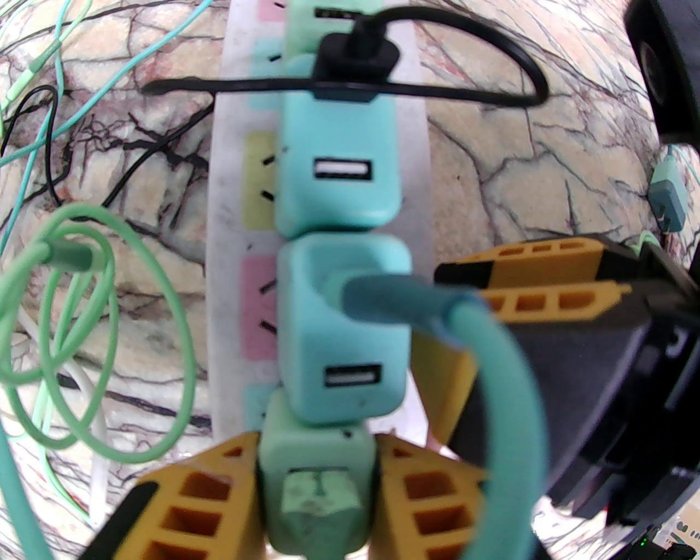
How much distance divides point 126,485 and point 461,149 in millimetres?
230

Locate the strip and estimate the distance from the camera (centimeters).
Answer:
(225, 179), 10.4 centimeters

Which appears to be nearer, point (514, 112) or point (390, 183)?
point (390, 183)

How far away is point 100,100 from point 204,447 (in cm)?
16.8

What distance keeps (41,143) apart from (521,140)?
0.249m

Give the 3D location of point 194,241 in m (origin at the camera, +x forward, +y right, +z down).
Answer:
(0.142, -0.050, -0.011)

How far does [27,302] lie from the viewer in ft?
0.425

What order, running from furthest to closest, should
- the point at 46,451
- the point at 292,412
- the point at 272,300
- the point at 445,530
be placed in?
1. the point at 46,451
2. the point at 272,300
3. the point at 292,412
4. the point at 445,530

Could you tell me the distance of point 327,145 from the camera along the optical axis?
72mm

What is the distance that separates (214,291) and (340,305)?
0.157ft

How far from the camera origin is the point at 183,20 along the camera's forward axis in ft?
0.465

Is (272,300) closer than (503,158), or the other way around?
(272,300)

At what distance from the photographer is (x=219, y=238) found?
102 mm

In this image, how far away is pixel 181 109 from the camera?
0.465 ft

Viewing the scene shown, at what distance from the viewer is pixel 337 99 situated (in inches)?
2.78

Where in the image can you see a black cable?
[438,92]

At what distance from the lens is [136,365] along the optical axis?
0.137 meters

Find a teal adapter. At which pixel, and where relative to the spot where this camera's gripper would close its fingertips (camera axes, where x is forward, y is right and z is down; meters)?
(339,338), offset (-0.020, 0.009, -0.032)

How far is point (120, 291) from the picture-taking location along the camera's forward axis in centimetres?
13.7

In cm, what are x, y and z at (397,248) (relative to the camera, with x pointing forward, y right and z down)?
(7.4, 1.6, -0.4)
